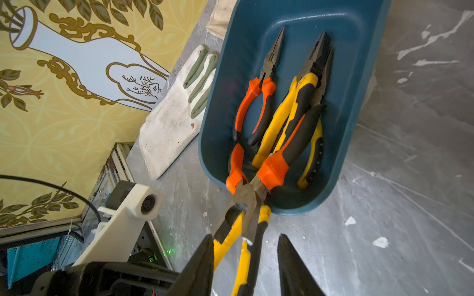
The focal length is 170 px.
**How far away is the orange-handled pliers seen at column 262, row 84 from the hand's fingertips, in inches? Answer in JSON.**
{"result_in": 7.8}

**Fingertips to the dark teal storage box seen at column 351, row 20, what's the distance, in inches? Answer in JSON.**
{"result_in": 9.9}

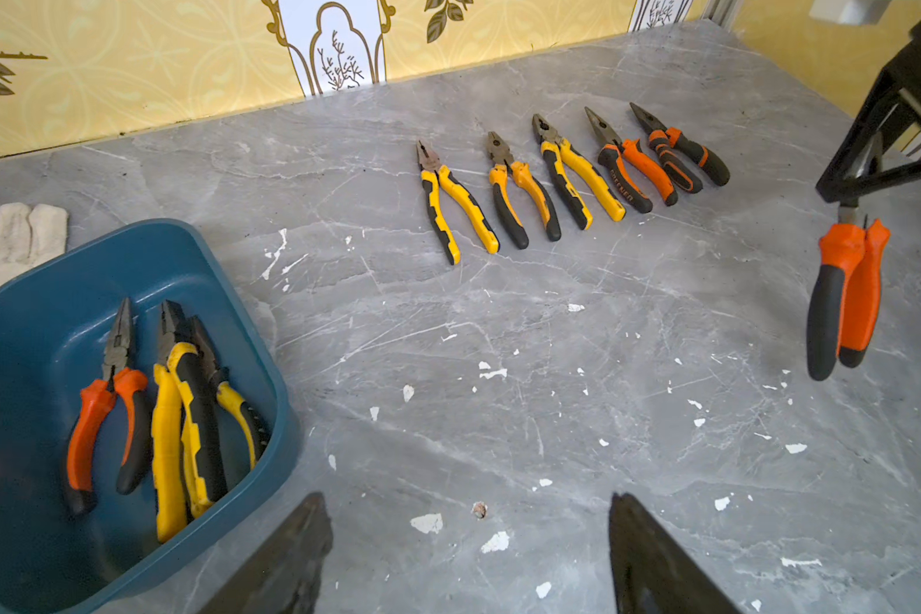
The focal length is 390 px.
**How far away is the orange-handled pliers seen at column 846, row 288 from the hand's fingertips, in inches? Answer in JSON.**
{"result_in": 12.3}

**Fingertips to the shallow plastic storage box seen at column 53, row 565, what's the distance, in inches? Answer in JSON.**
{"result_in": 11.6}

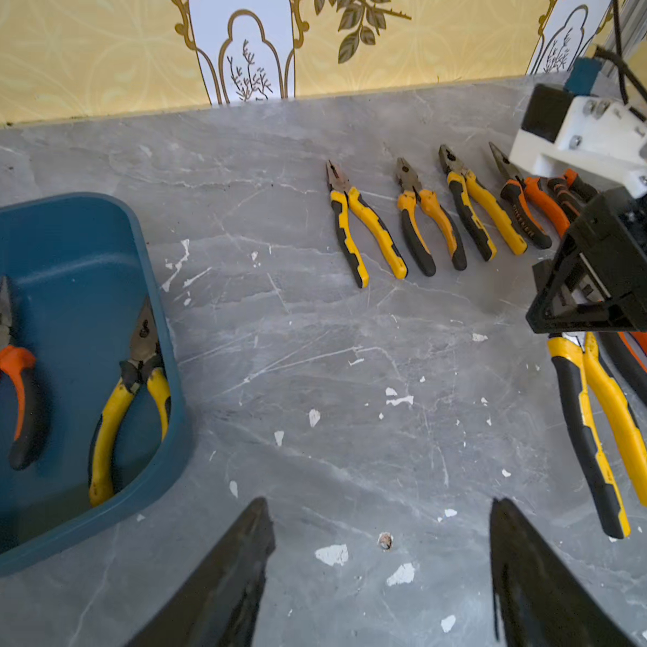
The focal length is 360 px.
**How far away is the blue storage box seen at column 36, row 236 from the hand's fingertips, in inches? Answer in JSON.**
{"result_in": 14.1}

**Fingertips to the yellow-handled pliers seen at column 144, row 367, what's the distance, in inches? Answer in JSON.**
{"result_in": 9.9}

